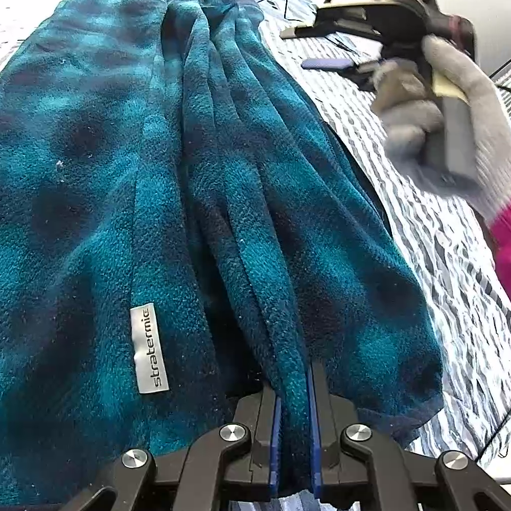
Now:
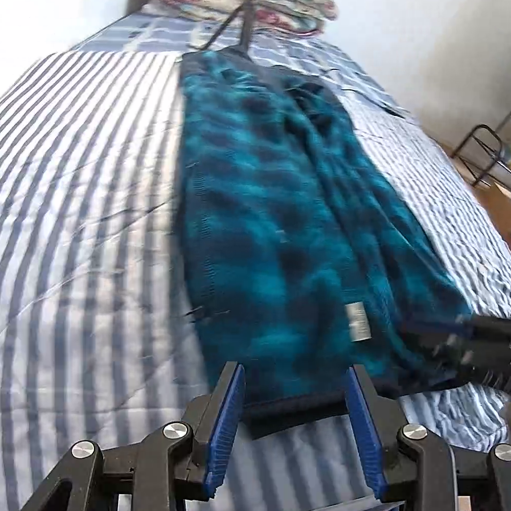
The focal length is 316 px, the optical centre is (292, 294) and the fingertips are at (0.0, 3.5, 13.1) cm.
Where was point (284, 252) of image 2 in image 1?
[53, 200]
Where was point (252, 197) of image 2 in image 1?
[45, 113]
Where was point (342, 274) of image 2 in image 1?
[140, 239]
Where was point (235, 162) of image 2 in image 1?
[57, 69]
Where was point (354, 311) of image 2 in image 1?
[140, 325]
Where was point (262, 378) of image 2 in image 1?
out of view
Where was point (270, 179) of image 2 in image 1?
[96, 87]
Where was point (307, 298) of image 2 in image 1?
[57, 293]
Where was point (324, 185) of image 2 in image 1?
[183, 88]
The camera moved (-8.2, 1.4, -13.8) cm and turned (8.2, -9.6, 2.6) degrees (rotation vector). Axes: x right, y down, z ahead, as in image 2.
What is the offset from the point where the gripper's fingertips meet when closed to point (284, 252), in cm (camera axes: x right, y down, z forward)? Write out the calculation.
Match in image 1: (53, 200)
Lens distortion: too large to triangulate
Estimated depth ≈ 26.3 cm
Right of the camera = (x - centre x) × depth / focal length = (284 - 292) × 26.3 / 316 = -0.7 cm
Down from the camera = (y - centre y) × depth / focal length = (252 - 294) × 26.3 / 316 = -3.5 cm
From the fingertips = (right, down, depth) - fingertips = (-0.7, -3.5, 26.3) - (0.0, 3.5, 13.1) = (-0.7, -7.0, 13.2) cm
Is that point where the fingertips would close? no
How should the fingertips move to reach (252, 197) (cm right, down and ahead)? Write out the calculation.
Match in image 1: (45, 113)
Lens distortion: too large to triangulate
Estimated depth ≈ 28.1 cm
Right of the camera ≈ -3.6 cm
Down from the camera ≈ -8.9 cm
From the fingertips = (right, down, depth) - fingertips = (-3.6, -8.9, 28.1) - (0.0, 3.5, 13.1) = (-3.6, -12.4, 15.0) cm
Is that point where the fingertips would close? no
